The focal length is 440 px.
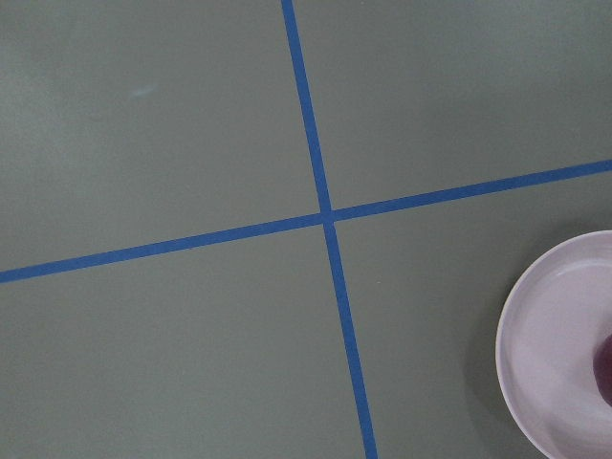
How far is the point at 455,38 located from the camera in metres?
0.400

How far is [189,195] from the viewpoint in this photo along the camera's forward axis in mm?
395

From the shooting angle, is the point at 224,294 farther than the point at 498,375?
Yes

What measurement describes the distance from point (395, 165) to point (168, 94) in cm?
21.4

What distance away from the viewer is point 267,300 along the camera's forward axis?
388 mm

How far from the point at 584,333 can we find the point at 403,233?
17.4cm

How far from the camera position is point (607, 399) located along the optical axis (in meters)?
0.347

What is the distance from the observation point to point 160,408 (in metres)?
0.384

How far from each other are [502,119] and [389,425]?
0.285 metres

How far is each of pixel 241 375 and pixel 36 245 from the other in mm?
216

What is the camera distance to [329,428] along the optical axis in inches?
14.97

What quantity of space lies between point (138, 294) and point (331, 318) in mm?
171

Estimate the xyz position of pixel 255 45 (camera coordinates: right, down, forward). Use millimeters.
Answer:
(-46, -169, 403)

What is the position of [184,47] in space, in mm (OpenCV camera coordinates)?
(-111, -168, 404)

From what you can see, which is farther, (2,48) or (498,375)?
(2,48)

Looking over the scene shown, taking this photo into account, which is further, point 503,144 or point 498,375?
point 503,144

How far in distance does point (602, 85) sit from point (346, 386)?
351 mm

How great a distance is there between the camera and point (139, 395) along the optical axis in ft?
1.263

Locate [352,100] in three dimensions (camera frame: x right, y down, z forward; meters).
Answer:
(0.042, -0.117, 0.398)

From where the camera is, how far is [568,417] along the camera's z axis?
1.207 ft

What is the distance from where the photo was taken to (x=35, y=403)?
38.6 cm
